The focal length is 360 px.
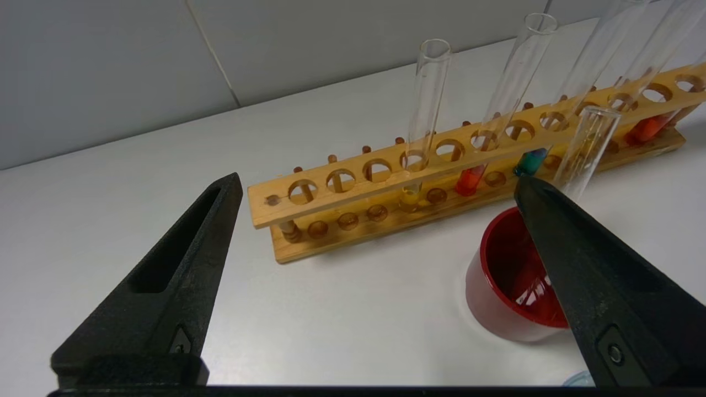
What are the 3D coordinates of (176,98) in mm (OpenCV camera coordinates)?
(-207, -116, 424)

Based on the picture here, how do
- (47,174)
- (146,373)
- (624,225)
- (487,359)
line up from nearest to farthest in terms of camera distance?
(146,373) < (487,359) < (624,225) < (47,174)

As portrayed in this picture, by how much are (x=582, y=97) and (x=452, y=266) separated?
6.84 inches

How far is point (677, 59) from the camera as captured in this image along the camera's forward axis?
0.427m

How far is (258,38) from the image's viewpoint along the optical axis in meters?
0.387

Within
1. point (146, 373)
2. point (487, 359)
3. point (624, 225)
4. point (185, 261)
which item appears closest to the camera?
point (146, 373)

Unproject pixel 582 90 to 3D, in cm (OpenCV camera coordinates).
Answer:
(18.0, -8.1, 27.1)

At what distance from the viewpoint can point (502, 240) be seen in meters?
0.272

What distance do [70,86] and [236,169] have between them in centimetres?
19.1

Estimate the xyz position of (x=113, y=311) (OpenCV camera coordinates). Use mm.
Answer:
(-47, 23, 71)

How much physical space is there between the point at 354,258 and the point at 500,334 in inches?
5.34

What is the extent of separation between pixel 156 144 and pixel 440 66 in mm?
375

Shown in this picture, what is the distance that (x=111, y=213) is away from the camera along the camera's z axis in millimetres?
389

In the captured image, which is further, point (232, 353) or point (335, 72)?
point (335, 72)

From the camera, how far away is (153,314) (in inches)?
2.76

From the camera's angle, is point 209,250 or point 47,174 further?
point 47,174

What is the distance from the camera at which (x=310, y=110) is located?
1.429 ft

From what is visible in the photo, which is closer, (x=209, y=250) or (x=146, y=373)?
(x=146, y=373)

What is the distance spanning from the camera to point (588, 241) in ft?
0.288

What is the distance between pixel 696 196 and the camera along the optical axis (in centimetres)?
33.0

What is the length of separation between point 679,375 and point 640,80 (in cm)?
29.3

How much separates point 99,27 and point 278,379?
361mm

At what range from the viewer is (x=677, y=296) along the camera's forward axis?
7.1 centimetres
